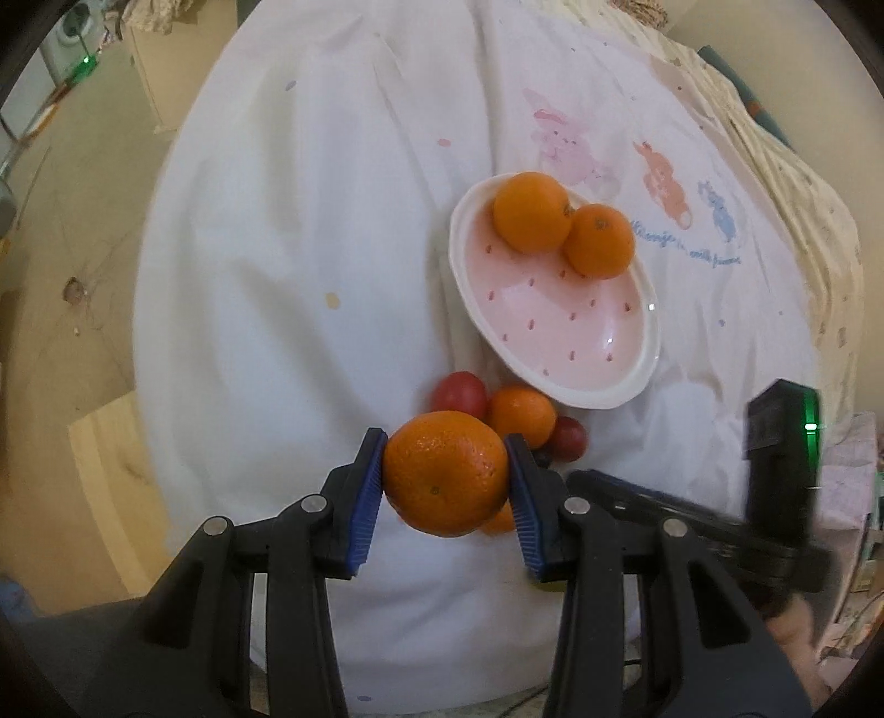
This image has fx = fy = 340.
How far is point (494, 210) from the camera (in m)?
0.232
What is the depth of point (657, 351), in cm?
24.4
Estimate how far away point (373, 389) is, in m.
0.180
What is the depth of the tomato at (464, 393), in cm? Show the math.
Physical size ≈ 3.1 cm
Edges: (435, 388), (487, 397)
Size in pixels = √((487 − 435)² + (397 − 388)²) = 53 px
Distance from the camera = focal length × physical size ÷ size in pixels = 340 × 3.1 ÷ 53 = 19.9 cm
